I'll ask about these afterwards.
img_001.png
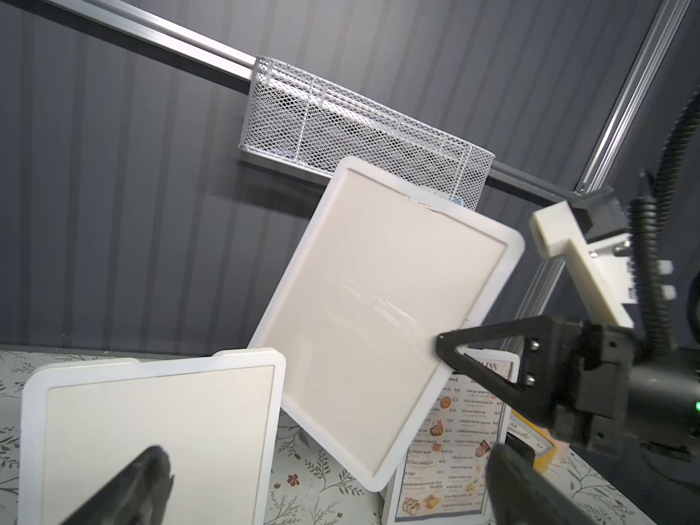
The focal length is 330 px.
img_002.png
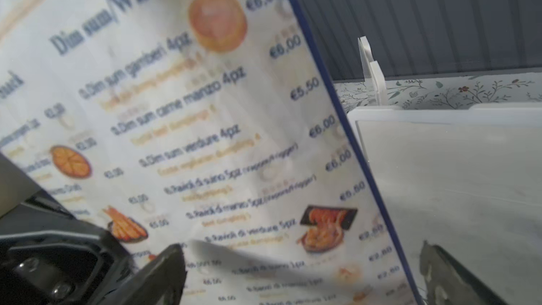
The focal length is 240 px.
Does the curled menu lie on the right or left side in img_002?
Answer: left
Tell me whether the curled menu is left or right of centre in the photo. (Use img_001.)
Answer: right
